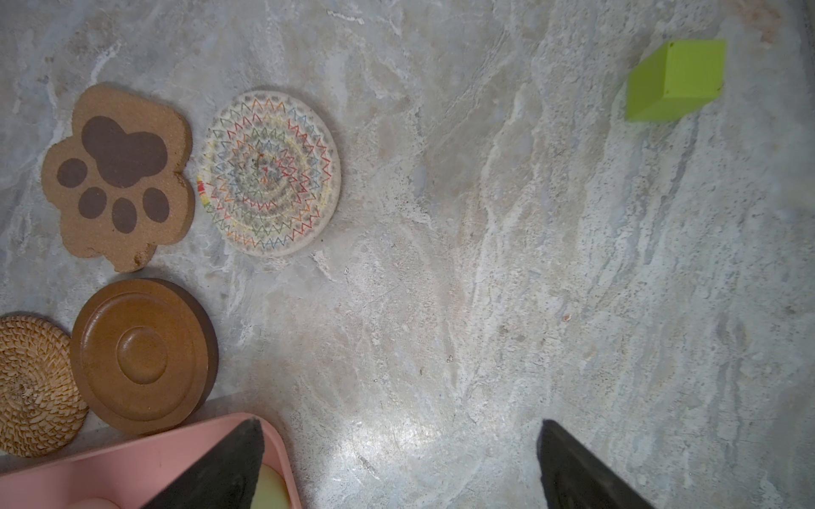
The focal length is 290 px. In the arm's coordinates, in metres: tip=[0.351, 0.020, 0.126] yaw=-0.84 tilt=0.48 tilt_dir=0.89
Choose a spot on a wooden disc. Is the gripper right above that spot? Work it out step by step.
Wooden disc: at (141, 353)
Going straight down, the gripper lands at: (409, 344)
Gap right in the picture: about -0.209 m
Gap up in the picture: about -0.011 m
Picture right, in the arm's axes = (cos(yaw), sin(yaw)) = (cos(-0.84), sin(-0.84)) = (0.667, -0.745)
Picture up, in the arm's axes = (-sin(yaw), cos(yaw)) = (0.745, 0.667)
Move = gap right * picture right + gap up * picture up = -0.209 * (0.667, -0.745) + (-0.011) * (0.745, 0.667) = (-0.148, 0.148) m
Goal = tip + move = (0.351, 0.020) + (-0.148, 0.148) = (0.203, 0.168) m
Length of the move = sqrt((-0.148)^2 + 0.148^2) = 0.209 m
Lined up (within 0.02 m)? 0.209 >= 0.02, so no
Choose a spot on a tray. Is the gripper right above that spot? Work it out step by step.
Tray: at (111, 476)
Going straight down, the gripper lands at: (409, 344)
Gap right in the picture: about -0.238 m
Gap up in the picture: about -0.105 m
Picture right, in the arm's axes = (cos(yaw), sin(yaw)) = (cos(-0.84), sin(-0.84)) = (0.667, -0.745)
Picture up, in the arm's axes = (-sin(yaw), cos(yaw)) = (0.745, 0.667)
Move = gap right * picture right + gap up * picture up = -0.238 * (0.667, -0.745) + (-0.105) * (0.745, 0.667) = (-0.237, 0.107) m
Goal = tip + move = (0.351, 0.020) + (-0.237, 0.107) = (0.114, 0.127) m
Length of the move = sqrt((-0.237)^2 + 0.107^2) = 0.260 m
Lined up (within 0.02 m)? 0.260 >= 0.02, so no
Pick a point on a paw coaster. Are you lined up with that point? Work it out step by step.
Paw coaster: at (119, 177)
Going straight down, the gripper lands at: (409, 344)
Gap right in the picture: about -0.219 m
Gap up in the picture: about 0.115 m
Picture right, in the arm's axes = (cos(yaw), sin(yaw)) = (cos(-0.84), sin(-0.84)) = (0.667, -0.745)
Picture up, in the arm's axes = (-sin(yaw), cos(yaw)) = (0.745, 0.667)
Move = gap right * picture right + gap up * picture up = -0.219 * (0.667, -0.745) + 0.115 * (0.745, 0.667) = (-0.060, 0.240) m
Goal = tip + move = (0.351, 0.020) + (-0.060, 0.240) = (0.291, 0.260) m
Length of the move = sqrt((-0.060)^2 + 0.240^2) = 0.247 m
Lined up (within 0.02 m)? 0.247 >= 0.02, so no
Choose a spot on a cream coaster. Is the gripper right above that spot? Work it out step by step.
Cream coaster: at (268, 172)
Going straight down, the gripper lands at: (409, 344)
Gap right in the picture: about -0.103 m
Gap up in the picture: about 0.116 m
Picture right, in the arm's axes = (cos(yaw), sin(yaw)) = (cos(-0.84), sin(-0.84)) = (0.667, -0.745)
Picture up, in the arm's axes = (-sin(yaw), cos(yaw)) = (0.745, 0.667)
Move = gap right * picture right + gap up * picture up = -0.103 * (0.667, -0.745) + 0.116 * (0.745, 0.667) = (0.018, 0.154) m
Goal = tip + move = (0.351, 0.020) + (0.018, 0.154) = (0.369, 0.174) m
Length of the move = sqrt(0.018^2 + 0.154^2) = 0.155 m
Lined up (within 0.02 m)? 0.155 >= 0.02, so no
